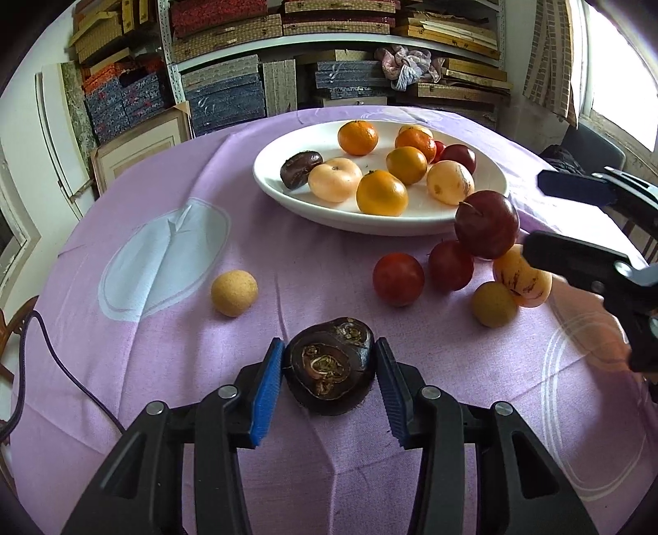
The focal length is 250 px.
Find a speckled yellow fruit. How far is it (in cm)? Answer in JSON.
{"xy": [522, 280], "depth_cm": 11.6}
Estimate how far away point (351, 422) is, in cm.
10.7
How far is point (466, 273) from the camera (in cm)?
13.7
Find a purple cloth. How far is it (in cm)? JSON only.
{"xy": [165, 371], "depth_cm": 12.6}
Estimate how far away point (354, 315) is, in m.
0.147
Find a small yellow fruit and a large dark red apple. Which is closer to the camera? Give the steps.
Small yellow fruit: pixel (233, 293), depth ≈ 13.8 cm
Large dark red apple: pixel (486, 224), depth ≈ 11.6 cm
Comparison: 11.6 < 13.8
Answer: large dark red apple
